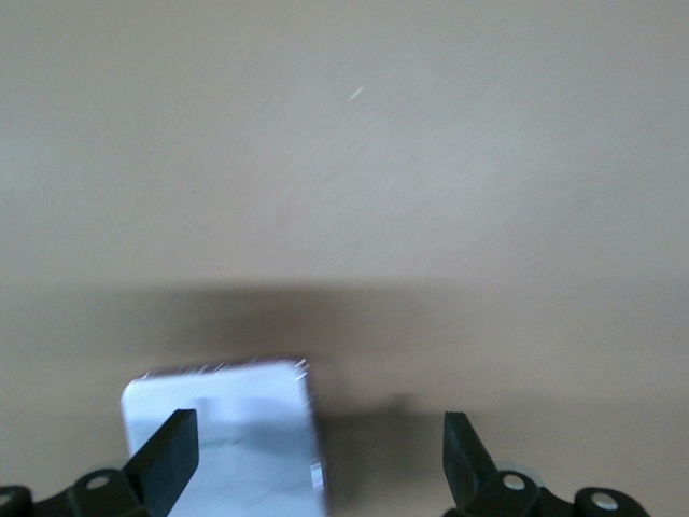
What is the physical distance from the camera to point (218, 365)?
175 millimetres

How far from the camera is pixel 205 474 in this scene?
0.541 feet

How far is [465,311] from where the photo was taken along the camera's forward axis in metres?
0.178

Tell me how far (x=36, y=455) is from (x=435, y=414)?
171 mm

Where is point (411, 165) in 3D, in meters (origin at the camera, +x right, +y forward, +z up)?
(0.027, 0.173, 0.041)

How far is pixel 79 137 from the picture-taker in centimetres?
16.9

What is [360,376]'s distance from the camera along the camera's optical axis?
179 mm

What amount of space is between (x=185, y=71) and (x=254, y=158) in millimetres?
45

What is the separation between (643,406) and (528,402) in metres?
0.052

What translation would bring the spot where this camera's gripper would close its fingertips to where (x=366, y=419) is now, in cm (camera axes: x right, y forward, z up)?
(1.8, 1.6, -0.5)

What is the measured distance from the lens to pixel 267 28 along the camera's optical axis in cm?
16.8

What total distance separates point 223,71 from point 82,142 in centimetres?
6.4

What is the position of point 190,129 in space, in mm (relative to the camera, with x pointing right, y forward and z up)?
(-64, 170, 54)

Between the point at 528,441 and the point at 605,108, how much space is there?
0.481 ft

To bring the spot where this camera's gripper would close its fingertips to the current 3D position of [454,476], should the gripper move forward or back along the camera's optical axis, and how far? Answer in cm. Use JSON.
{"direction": "back", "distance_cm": 3.2}

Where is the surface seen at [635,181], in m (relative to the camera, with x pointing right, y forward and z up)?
(0.123, 0.177, 0.035)

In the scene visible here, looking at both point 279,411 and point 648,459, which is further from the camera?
point 648,459

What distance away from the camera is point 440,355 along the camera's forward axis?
7.04 inches

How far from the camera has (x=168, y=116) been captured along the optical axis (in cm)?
16.9

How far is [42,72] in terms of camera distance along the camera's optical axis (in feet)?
0.546

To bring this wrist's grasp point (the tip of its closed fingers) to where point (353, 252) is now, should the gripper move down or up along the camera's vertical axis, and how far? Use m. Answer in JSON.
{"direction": "up", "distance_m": 0.067}

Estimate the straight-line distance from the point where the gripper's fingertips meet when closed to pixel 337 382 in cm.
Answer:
1.9

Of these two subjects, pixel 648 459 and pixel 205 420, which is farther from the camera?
pixel 648 459

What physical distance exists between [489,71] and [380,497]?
0.188m
